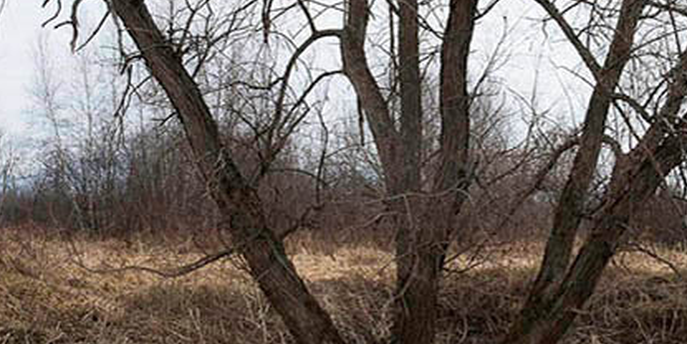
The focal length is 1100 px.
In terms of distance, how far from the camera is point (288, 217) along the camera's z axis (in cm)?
847

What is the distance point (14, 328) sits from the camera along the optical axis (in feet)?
32.7

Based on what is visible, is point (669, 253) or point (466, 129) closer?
point (466, 129)

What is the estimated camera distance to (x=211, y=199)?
8.19 metres

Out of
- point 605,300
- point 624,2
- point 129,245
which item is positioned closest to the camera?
point 624,2

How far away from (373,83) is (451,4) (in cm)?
91

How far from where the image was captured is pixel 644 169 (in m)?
7.55

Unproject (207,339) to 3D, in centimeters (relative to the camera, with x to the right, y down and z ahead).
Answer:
(-129, 160, 1068)

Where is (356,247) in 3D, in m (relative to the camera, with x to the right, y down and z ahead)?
(0.17, 0.92, 13.52)

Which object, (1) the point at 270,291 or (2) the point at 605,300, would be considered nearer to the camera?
(1) the point at 270,291

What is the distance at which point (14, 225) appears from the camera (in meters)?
18.1

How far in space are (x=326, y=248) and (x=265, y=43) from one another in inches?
248

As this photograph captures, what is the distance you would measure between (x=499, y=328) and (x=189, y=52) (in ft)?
18.7

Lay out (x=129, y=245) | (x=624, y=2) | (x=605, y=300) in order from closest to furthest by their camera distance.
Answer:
(x=624, y=2), (x=605, y=300), (x=129, y=245)

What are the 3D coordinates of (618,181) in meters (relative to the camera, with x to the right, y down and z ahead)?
(1.94, 0.07, 7.62)

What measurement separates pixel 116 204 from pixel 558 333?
555 inches

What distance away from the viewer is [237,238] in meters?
8.12

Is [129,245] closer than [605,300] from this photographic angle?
No

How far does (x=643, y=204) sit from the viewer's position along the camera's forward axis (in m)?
7.67

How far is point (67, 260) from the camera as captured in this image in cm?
1315

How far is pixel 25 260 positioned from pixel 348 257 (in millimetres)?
3824

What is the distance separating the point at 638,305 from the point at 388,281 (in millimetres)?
2836

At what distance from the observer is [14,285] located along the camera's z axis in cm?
1096
